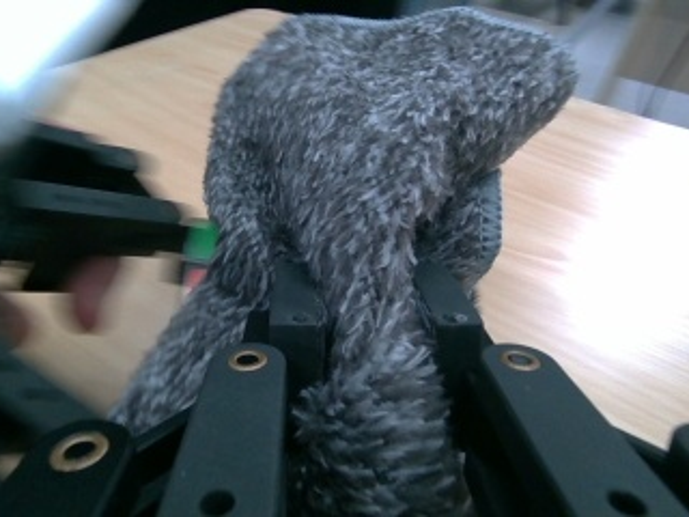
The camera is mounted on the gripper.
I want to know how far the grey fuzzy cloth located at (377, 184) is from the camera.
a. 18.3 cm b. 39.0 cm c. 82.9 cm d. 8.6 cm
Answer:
d.
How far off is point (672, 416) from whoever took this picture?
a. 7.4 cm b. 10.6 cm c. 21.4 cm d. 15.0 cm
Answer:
c.
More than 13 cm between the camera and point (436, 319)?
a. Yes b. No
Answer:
b.
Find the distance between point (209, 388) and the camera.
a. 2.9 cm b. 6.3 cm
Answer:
b.
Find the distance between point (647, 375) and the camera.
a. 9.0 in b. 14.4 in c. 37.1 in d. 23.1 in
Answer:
a.
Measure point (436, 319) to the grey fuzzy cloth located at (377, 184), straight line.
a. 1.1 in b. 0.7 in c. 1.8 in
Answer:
a.
